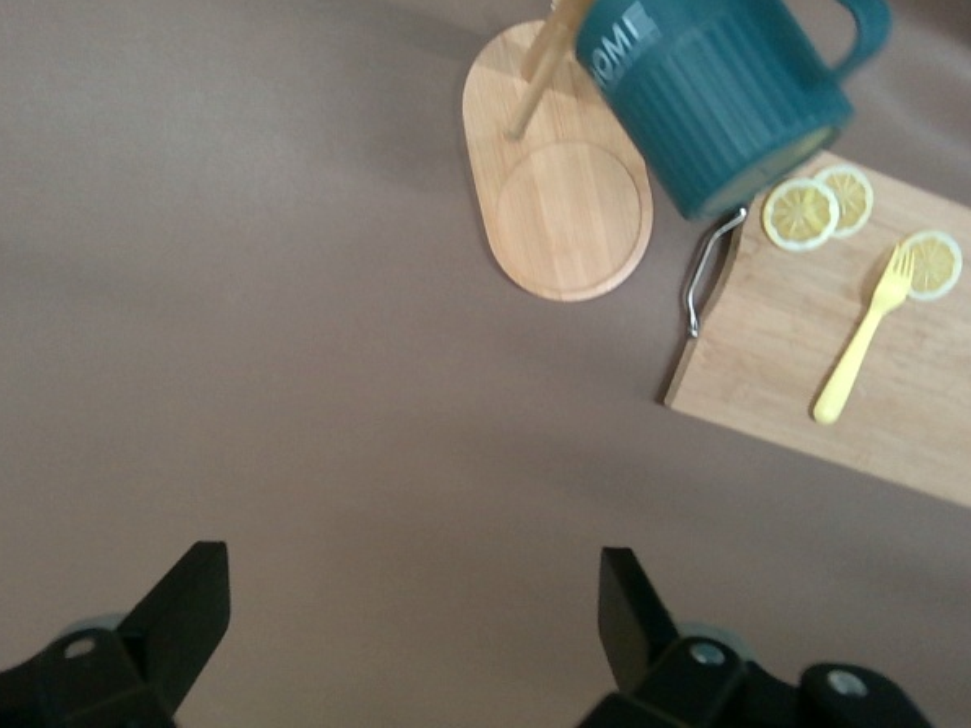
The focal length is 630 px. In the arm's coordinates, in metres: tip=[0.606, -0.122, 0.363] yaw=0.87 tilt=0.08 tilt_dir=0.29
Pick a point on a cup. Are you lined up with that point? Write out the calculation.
Cup: pixel (701, 61)
Going straight down, the gripper lands at: (414, 361)
Offset right in the picture ≈ 0.113 m
Offset up in the picture ≈ 0.157 m
Picture right, in the arm's axes = (cos(yaw), sin(yaw)) = (cos(0.87), sin(0.87)) = (0.645, 0.764)
Picture up, in the arm's axes = (-sin(yaw), cos(yaw)) = (-0.764, 0.645)
Move = offset right × picture right + offset up × picture up = 0.113 × (0.645, 0.764) + 0.157 × (-0.764, 0.645) = (-0.047, 0.188) m
New position = tip + move = (0.606, -0.122) + (-0.047, 0.188) = (0.559, 0.066) m
Length of the move = √((-0.047)² + 0.188²) = 0.194 m
Lined up (within 0.02 m)? 0.194 ≥ 0.02, so no
